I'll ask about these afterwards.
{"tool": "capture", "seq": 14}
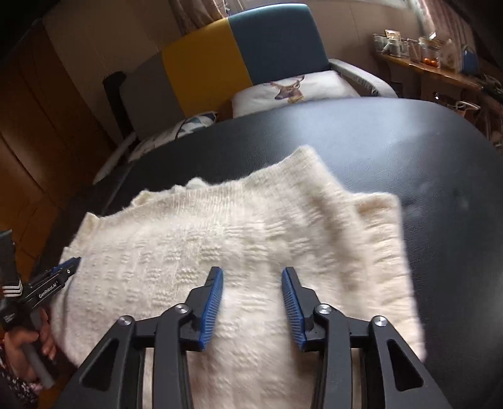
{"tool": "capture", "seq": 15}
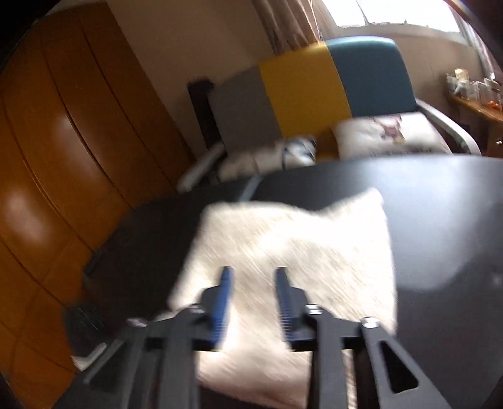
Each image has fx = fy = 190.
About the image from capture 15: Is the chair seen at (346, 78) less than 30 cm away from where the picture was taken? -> No.
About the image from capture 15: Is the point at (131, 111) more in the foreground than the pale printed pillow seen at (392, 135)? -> No.
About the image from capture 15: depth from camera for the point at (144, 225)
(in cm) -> Maybe 70.6 cm.
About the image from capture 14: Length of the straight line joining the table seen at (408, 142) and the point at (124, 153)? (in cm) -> Just about 122.5 cm.
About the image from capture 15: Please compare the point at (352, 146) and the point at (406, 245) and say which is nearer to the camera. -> The point at (406, 245), it seems.
